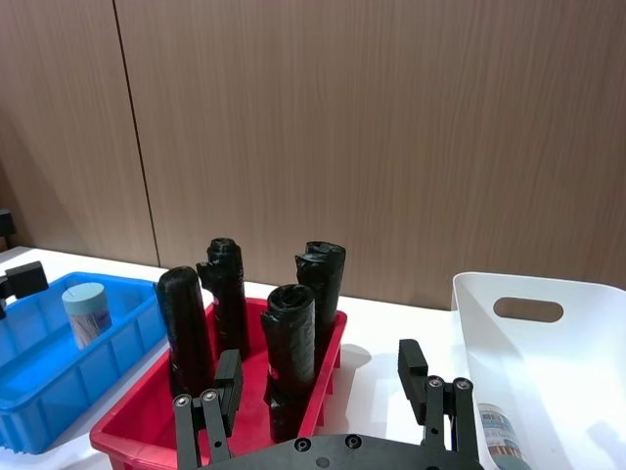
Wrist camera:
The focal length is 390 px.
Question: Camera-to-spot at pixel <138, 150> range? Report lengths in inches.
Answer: 26.9 inches.

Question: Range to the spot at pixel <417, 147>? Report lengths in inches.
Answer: 21.1 inches.

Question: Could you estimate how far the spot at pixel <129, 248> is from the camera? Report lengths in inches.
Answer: 30.3 inches.

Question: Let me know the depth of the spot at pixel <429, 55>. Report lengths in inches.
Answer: 19.3 inches.

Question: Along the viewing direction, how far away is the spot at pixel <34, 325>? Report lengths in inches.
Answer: 20.5 inches.

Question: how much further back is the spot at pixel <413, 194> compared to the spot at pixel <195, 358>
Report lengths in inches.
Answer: 7.0 inches.

